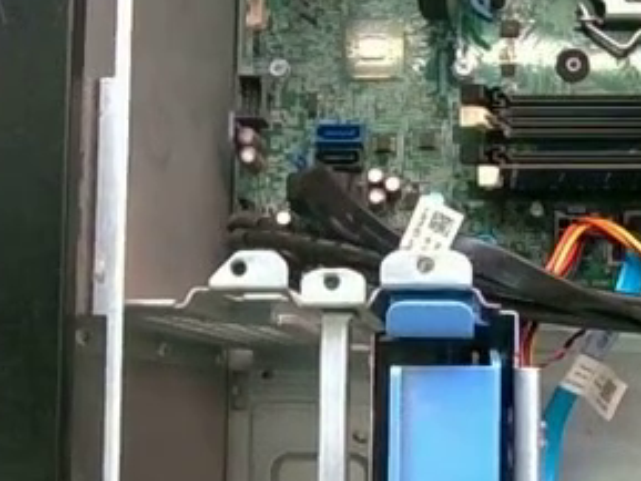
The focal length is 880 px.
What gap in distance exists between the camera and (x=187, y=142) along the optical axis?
270 mm

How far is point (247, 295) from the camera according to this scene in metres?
0.181

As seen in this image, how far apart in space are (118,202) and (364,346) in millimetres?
54

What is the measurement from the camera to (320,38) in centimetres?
32.9

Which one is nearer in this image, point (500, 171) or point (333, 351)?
point (333, 351)

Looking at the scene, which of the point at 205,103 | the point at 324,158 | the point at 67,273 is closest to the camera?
the point at 67,273

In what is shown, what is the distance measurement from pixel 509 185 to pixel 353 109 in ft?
0.208

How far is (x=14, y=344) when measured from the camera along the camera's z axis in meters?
0.160

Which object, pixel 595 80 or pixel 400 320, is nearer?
pixel 400 320

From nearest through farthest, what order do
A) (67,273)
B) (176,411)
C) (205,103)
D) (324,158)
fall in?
(67,273) < (176,411) < (205,103) < (324,158)

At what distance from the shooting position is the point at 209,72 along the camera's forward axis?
298mm

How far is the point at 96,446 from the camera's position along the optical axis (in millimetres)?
161

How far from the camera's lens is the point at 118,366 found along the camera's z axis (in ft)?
0.540

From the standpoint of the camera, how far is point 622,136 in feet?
0.979

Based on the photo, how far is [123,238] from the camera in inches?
6.66

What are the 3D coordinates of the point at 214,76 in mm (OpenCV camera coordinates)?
(-34, -53, 304)

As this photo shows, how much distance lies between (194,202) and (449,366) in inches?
5.14

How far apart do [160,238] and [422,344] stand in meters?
0.098

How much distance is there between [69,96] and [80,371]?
49mm

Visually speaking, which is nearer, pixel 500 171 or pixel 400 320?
pixel 400 320

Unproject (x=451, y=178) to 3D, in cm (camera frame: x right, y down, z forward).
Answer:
(4.6, -2.1, 31.1)

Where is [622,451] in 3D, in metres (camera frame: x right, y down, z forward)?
(0.109, 0.075, 0.301)

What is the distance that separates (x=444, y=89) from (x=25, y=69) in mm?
179
